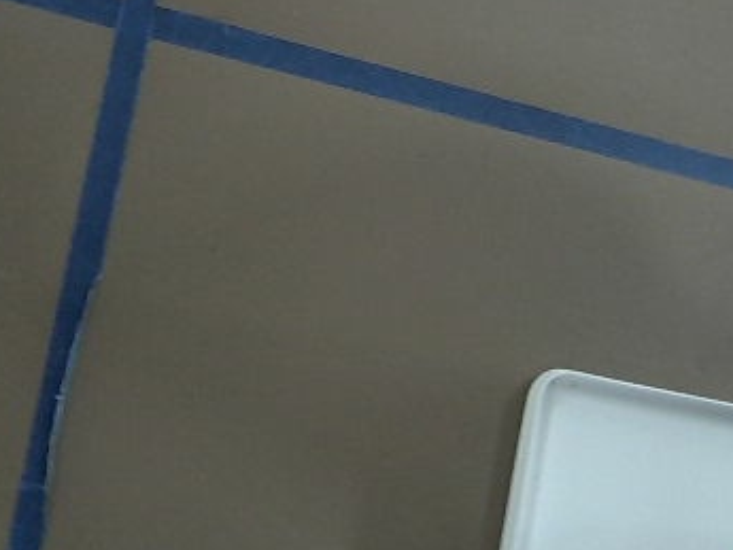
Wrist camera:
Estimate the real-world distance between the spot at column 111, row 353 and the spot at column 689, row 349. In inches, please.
7.4 in.
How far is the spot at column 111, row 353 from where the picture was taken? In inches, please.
11.2 in.
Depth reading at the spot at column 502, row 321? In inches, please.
12.4 in.
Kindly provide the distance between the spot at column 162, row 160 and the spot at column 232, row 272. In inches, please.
1.5 in.
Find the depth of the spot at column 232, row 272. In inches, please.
11.5 in.
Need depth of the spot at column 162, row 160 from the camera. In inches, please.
11.3 in.
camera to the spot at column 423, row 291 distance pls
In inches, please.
12.1 in.
